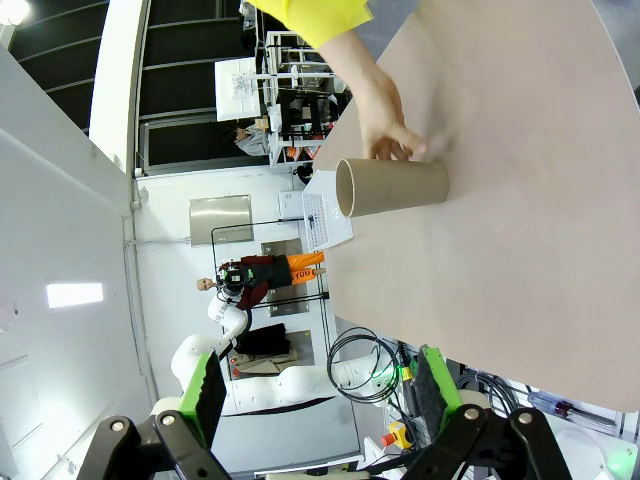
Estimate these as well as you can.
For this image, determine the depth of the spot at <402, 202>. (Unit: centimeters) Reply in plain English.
Close to 51 centimetres.

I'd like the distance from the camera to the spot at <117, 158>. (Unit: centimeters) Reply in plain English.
Close to 364 centimetres.

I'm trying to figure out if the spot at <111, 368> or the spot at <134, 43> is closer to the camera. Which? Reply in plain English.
Pretty sure it's the spot at <111, 368>.

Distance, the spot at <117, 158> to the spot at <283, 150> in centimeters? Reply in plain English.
~196 centimetres

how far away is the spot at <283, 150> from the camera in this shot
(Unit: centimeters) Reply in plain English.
Close to 380 centimetres.

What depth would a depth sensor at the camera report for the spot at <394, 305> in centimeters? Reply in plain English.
Somewhere near 78 centimetres.

